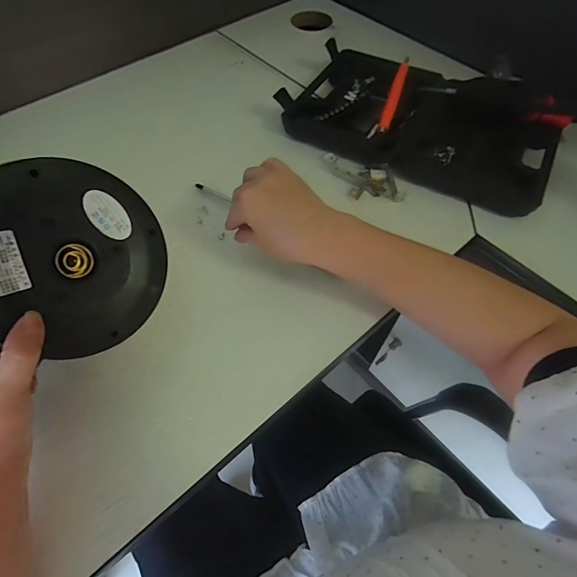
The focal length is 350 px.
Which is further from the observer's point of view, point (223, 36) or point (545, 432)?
point (223, 36)

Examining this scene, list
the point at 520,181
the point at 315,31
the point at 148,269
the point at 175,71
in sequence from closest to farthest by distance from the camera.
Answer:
the point at 148,269 < the point at 520,181 < the point at 175,71 < the point at 315,31

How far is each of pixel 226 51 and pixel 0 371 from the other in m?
0.60

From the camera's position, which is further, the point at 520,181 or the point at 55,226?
the point at 520,181

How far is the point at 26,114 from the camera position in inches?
21.74

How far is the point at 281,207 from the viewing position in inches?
11.67

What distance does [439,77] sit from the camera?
1.703ft

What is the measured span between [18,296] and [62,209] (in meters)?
0.07

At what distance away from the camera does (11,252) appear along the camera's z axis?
0.23 m

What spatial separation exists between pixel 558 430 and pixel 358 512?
0.29 metres

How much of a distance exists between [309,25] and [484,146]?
443 millimetres

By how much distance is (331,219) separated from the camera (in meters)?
0.30

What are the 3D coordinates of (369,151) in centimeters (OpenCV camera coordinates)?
(10.5, -17.7, 45.7)

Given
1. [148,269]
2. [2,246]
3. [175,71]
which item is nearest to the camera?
[2,246]

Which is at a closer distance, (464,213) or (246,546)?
(464,213)

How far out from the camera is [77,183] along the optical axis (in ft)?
0.83

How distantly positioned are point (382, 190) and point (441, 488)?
0.39m

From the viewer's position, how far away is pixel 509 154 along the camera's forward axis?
0.45 meters

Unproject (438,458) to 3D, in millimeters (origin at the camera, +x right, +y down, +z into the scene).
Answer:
(220, 250, 519)

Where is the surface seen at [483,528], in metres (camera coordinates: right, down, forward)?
(0.140, 0.172, 0.254)

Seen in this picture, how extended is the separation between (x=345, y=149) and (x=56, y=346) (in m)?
0.40

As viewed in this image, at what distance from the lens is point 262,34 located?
673mm

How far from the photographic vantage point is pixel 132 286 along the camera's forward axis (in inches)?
11.39
